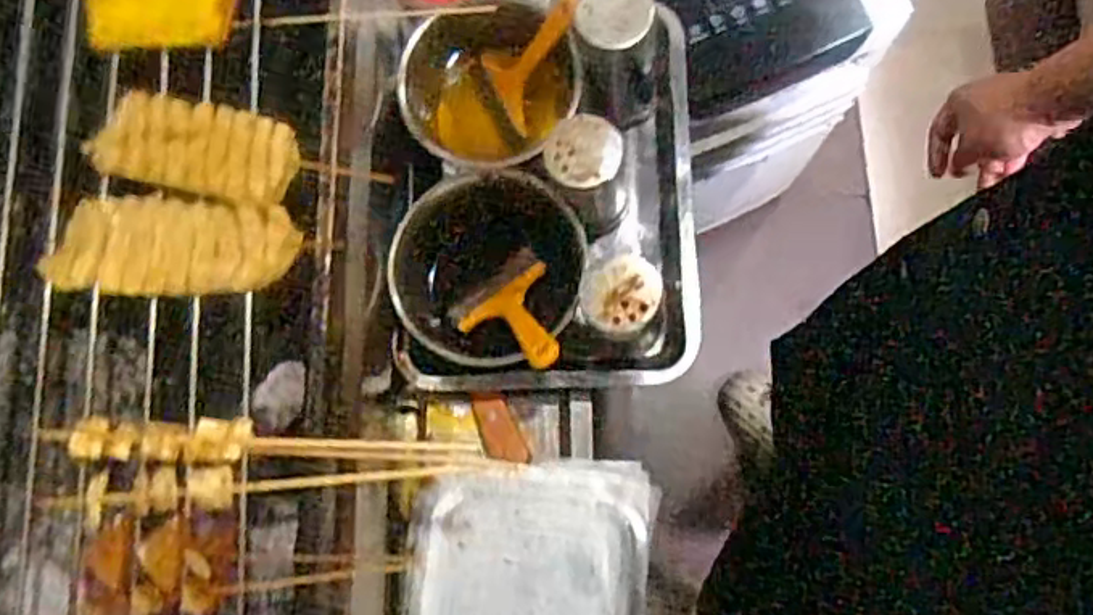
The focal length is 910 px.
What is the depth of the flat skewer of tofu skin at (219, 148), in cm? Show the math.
Endpoints: (105, 119), (392, 182)
Real size: about 20.4 cm
Apparent size = sqrt((392 - 105)^2 + (182 - 119)^2) = 294 px
Depth = focal length * real size / apparent size = 910 * 20.4 / 294 = 63.1 cm
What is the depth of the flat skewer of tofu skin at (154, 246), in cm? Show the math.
Endpoints: (42, 256), (300, 255)
Real size: about 17.6 cm
Apparent size = sqrt((300 - 42)^2 + (256 - 255)^2) = 258 px
Depth = focal length * real size / apparent size = 910 * 17.6 / 258 = 62.1 cm
